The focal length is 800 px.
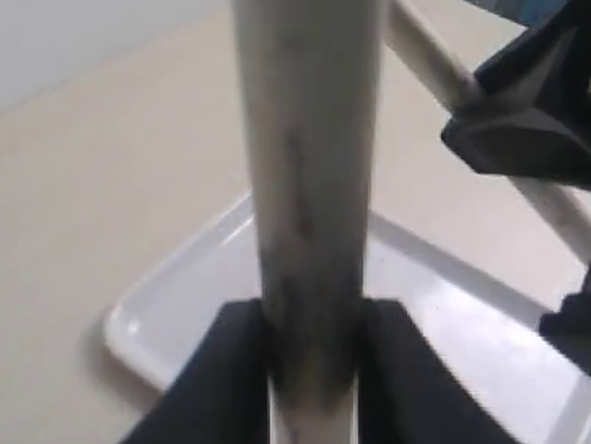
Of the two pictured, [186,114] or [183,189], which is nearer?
[183,189]

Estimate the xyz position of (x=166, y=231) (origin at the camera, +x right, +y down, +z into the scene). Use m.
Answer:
(-0.085, 0.006, 0.532)

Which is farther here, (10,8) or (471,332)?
(10,8)

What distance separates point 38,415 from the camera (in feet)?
1.402

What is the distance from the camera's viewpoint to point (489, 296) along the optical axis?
20.31 inches

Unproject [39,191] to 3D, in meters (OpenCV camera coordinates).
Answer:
(-0.174, -0.021, 0.549)

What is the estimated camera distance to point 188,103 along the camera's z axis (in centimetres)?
63.9

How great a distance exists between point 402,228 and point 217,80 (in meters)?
0.218

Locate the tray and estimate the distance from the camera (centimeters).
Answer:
(134, 335), 46.6 centimeters

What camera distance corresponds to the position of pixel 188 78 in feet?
2.176

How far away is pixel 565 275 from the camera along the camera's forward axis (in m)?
0.541

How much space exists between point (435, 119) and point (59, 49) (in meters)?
0.305

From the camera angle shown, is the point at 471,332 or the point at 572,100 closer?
the point at 572,100

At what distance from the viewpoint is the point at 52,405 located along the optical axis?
1.417ft

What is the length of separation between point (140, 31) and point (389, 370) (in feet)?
2.056

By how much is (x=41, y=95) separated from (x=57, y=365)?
0.850 feet

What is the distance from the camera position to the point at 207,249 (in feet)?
1.709

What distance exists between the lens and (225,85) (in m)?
0.663

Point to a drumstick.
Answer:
[306,34]
